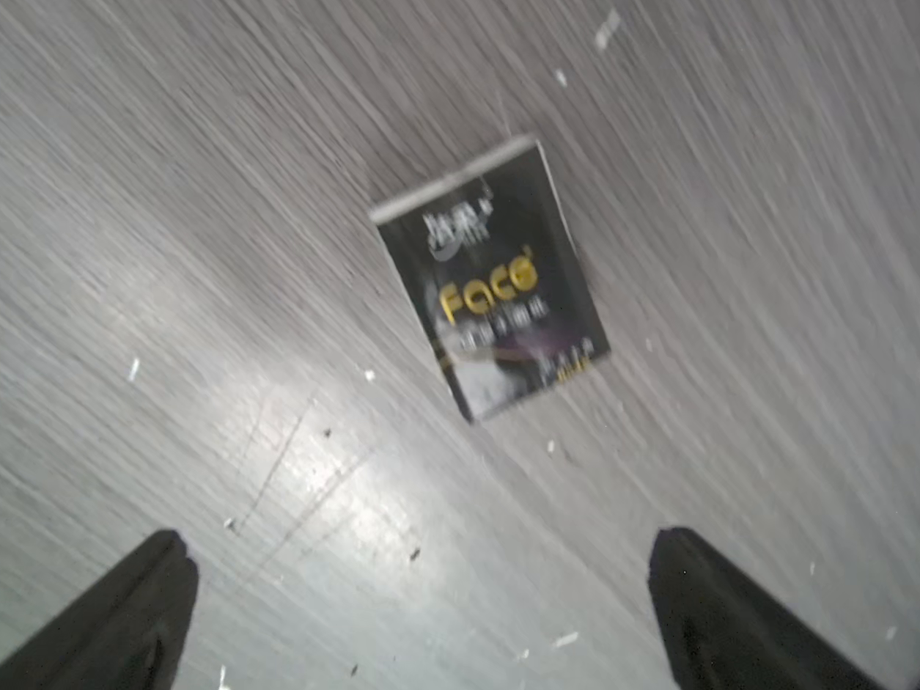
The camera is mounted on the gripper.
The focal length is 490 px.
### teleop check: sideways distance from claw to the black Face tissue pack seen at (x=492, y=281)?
Should be 2.1 cm right.

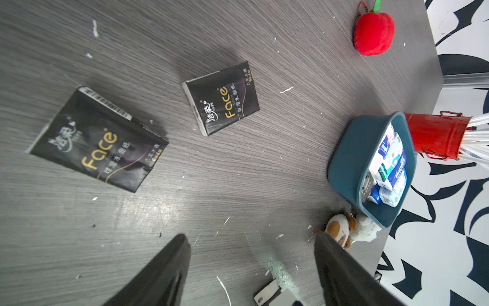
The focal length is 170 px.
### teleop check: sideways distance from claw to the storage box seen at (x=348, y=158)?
Should be 16.3 cm right.

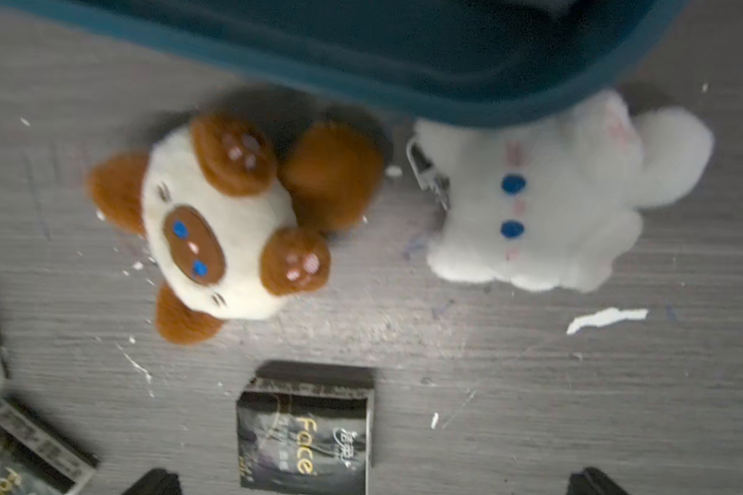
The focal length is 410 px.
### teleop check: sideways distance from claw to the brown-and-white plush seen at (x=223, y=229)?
Should be 6.2 cm left.

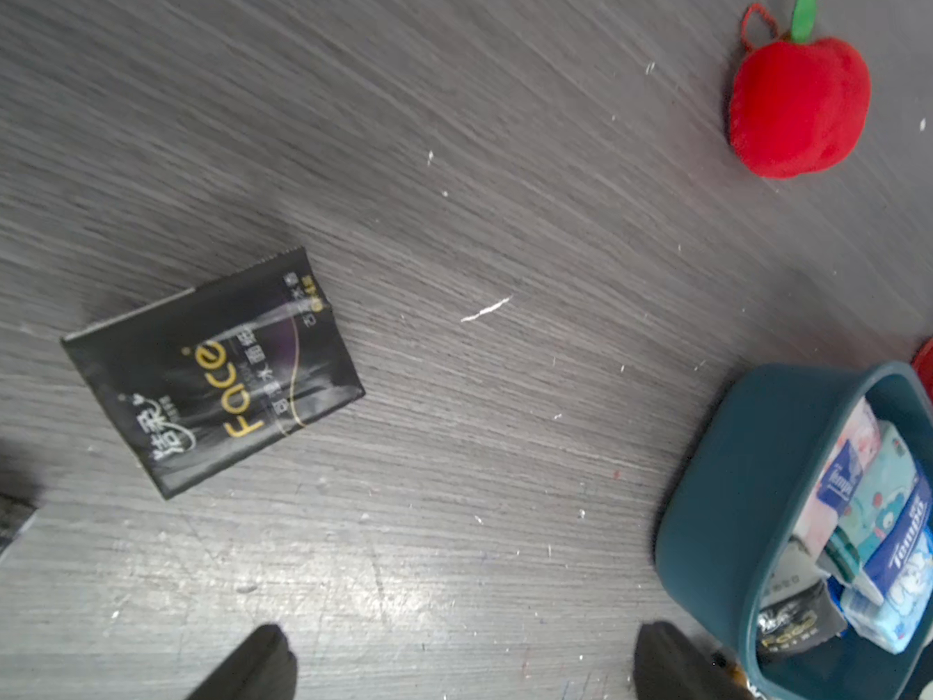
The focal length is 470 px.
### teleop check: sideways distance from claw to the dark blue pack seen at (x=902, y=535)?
Should be 26.3 cm right.

